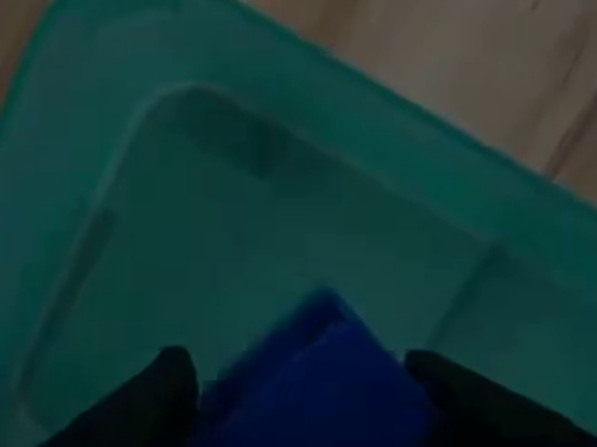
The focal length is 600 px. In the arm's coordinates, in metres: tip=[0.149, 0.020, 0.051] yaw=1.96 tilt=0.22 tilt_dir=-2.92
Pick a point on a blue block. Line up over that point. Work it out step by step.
Blue block: at (306, 420)
Where the gripper would land: (306, 379)
Error right in the picture ≈ -0.002 m
Error up in the picture ≈ 0.002 m
Picture right, in the arm's axes = (cos(yaw), sin(yaw)) = (cos(1.96), sin(1.96)) = (-0.379, 0.925)
Picture up, in the arm's axes = (-sin(yaw), cos(yaw)) = (-0.925, -0.379)
Move = error right × picture right + error up × picture up = -0.002 × (-0.379, 0.925) + 0.002 × (-0.925, -0.379) = (-0.001, -0.003) m
New position = tip + move = (0.149, 0.020) + (-0.001, -0.003) = (0.148, 0.017) m
Length of the move = √((-0.001)² + (-0.003)²) = 0.003 m
Lined up to begin with (within 0.02 m)? 0.003 < 0.02, so yes
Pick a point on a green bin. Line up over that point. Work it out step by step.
Green bin: at (25, 214)
Where the gripper would land: (306, 379)
Error right in the picture ≈ -0.069 m
Error up in the picture ≈ 0.028 m
Picture right, in the arm's axes = (cos(yaw), sin(yaw)) = (cos(1.96), sin(1.96)) = (-0.379, 0.925)
Picture up, in the arm's axes = (-sin(yaw), cos(yaw)) = (-0.925, -0.379)
Move = error right × picture right + error up × picture up = -0.069 × (-0.379, 0.925) + 0.028 × (-0.925, -0.379) = (0.000, -0.074) m
New position = tip + move = (0.149, 0.020) + (0.000, -0.074) = (0.149, -0.054) m
Length of the move = √(0.000² + (-0.074)²) = 0.074 m
Lined up to begin with (within 0.02 m)? 0.074 ≥ 0.02, so no
